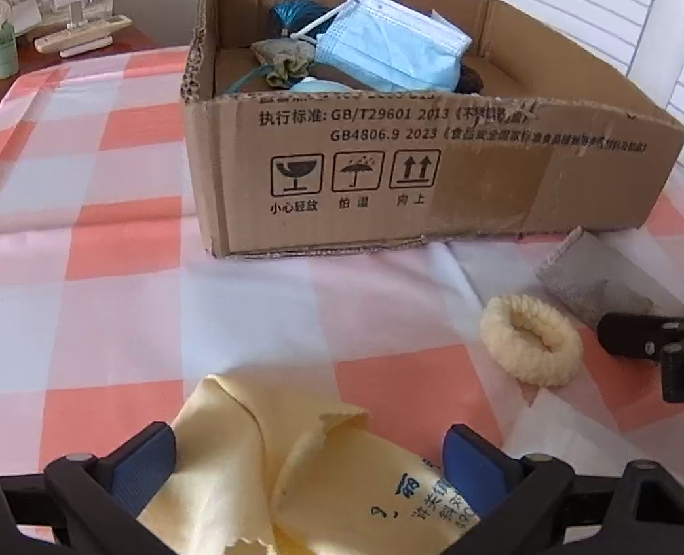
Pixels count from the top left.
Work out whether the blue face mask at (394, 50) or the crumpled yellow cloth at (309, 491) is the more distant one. the blue face mask
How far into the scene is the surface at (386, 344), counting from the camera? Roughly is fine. 19 centimetres
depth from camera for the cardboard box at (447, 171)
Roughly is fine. 20 centimetres
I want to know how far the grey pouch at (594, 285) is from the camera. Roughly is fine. 22 centimetres
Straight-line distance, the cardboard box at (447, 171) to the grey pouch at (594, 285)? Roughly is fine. 9 centimetres
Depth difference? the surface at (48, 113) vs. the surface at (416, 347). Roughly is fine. 11 centimetres
